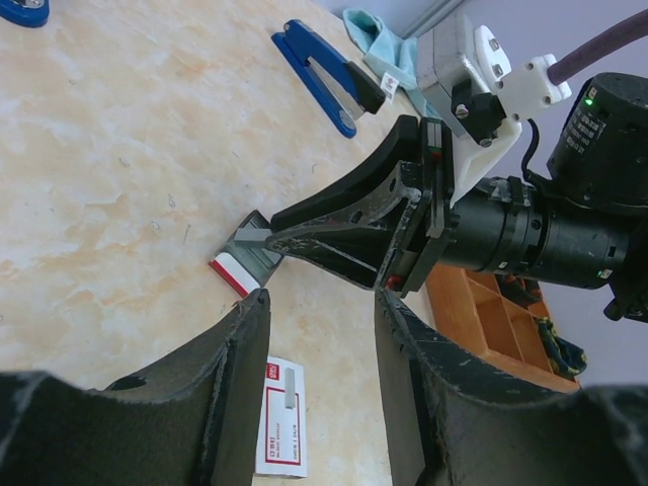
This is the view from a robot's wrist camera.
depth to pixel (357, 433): 32.1 centimeters
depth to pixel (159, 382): 7.2 centimeters
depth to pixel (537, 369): 50.6 centimeters
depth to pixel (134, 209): 27.1 centimeters
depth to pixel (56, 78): 27.3 centimeters
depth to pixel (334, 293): 37.9 centimeters
